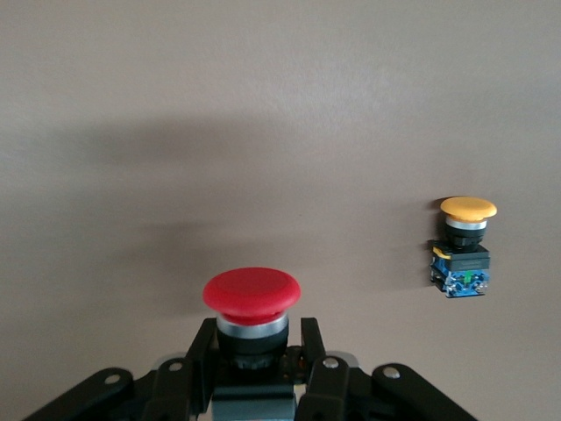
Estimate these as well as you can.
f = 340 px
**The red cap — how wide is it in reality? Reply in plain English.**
The real-world width of the red cap is close to 0.037 meters.

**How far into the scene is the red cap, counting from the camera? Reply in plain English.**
The depth of the red cap is 0.128 meters.

